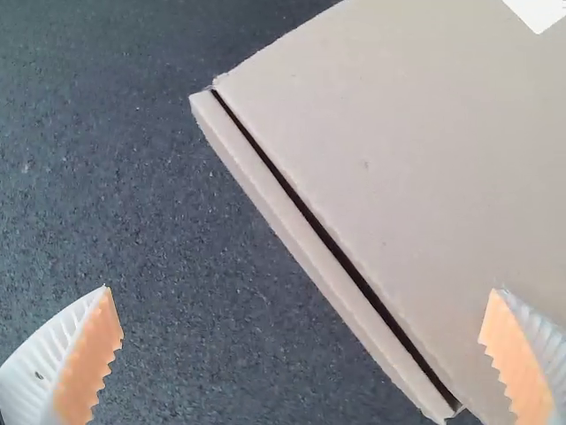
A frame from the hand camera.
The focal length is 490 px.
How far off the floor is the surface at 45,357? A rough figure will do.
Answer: About 12 centimetres.
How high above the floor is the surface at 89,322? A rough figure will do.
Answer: About 11 centimetres.
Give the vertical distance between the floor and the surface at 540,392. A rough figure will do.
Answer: About 14 centimetres.
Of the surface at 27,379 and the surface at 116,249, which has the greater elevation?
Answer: The surface at 27,379.
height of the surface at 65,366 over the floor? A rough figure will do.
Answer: About 12 centimetres.
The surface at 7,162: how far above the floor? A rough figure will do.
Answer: About 0 centimetres.
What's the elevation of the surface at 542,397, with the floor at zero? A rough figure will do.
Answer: About 14 centimetres.
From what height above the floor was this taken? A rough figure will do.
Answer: About 22 centimetres.
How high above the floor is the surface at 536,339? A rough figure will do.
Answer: About 13 centimetres.
